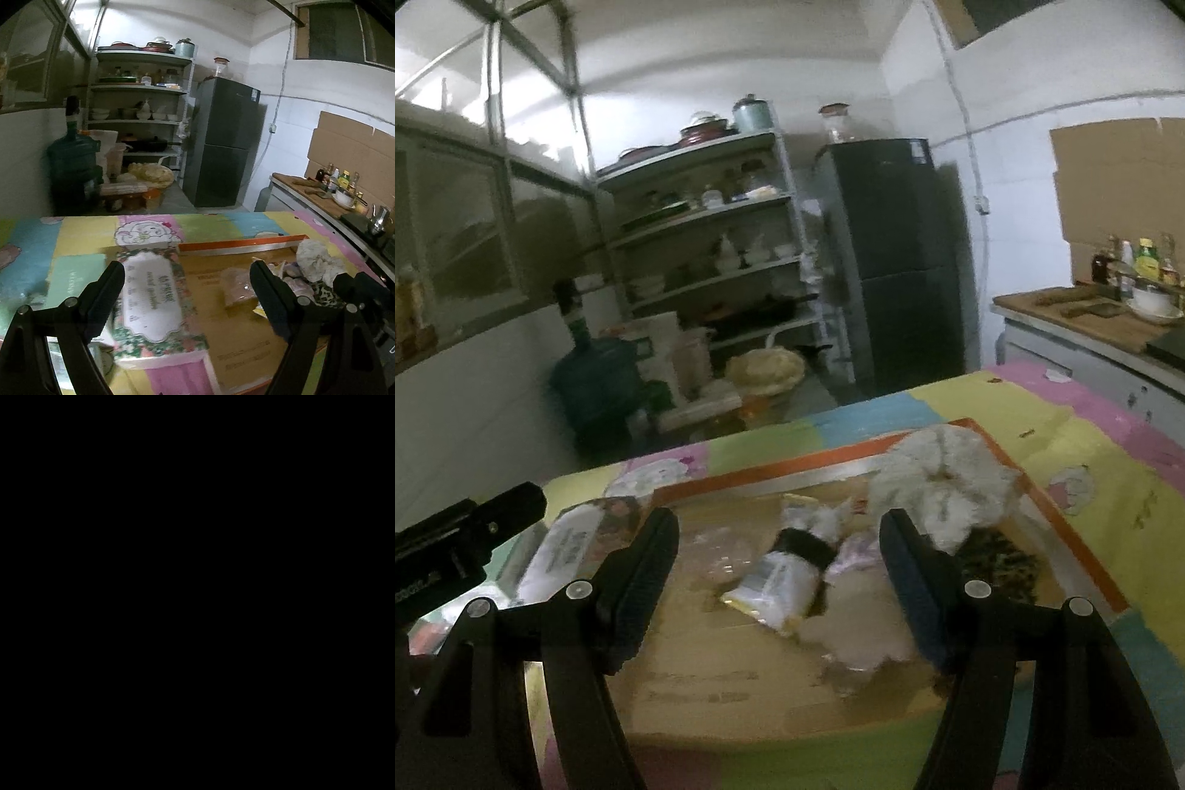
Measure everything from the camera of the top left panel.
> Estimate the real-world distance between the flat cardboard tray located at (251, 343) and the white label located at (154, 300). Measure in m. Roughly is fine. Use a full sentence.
distance from the flat cardboard tray located at (251, 343) to the white label located at (154, 300) is roughly 0.14 m
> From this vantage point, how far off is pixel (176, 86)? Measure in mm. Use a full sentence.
The depth of pixel (176, 86) is 1713 mm.
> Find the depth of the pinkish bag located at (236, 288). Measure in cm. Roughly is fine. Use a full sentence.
In camera coordinates, the pinkish bag located at (236, 288) has a depth of 21 cm.
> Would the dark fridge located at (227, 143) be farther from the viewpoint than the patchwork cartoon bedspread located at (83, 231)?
yes
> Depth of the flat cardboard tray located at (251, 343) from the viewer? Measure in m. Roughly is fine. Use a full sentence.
The flat cardboard tray located at (251, 343) has a depth from the camera of 0.17 m.
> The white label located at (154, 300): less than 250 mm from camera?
yes
